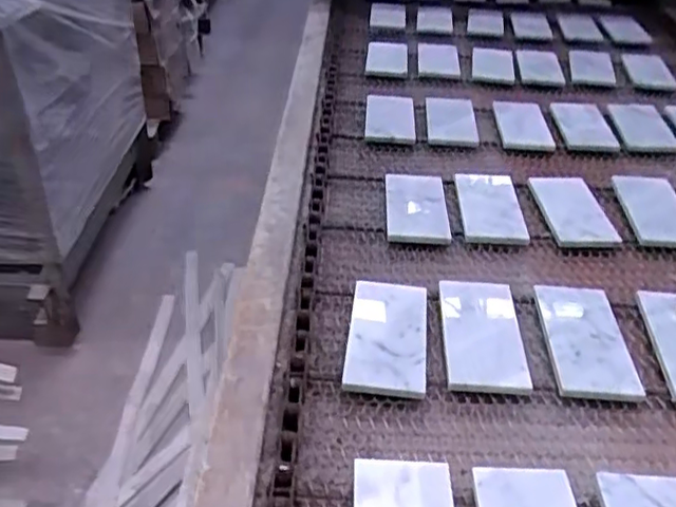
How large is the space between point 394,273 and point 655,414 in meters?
0.32

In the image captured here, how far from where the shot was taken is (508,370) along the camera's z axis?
69.2 centimetres

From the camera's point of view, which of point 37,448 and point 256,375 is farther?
point 37,448

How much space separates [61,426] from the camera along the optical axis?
159.9 cm

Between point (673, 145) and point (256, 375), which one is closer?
point (256, 375)

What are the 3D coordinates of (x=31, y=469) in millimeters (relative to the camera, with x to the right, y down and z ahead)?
(-662, 466, 1499)

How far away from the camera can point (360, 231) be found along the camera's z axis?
90.8 centimetres

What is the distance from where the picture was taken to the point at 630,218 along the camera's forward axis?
96.2cm

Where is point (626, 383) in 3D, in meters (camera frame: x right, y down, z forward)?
(0.280, 0.126, 0.673)

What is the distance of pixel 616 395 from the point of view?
2.183 feet

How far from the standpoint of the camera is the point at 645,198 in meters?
1.00

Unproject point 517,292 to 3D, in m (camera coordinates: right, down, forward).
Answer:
(0.211, 0.045, 0.819)

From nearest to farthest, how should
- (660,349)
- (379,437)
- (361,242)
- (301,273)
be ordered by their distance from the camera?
(379,437), (660,349), (301,273), (361,242)

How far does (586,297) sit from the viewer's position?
2.613 ft

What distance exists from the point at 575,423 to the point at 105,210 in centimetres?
183.1

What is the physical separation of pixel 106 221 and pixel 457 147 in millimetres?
1431

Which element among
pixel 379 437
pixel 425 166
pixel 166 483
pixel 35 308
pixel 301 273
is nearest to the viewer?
pixel 379 437

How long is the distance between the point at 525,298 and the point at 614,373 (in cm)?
15.3

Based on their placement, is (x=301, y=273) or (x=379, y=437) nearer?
(x=379, y=437)

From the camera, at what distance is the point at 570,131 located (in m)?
1.20

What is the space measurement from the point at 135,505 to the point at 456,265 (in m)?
0.95

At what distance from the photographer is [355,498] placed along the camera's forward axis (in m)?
0.55

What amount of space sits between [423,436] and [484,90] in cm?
95.1
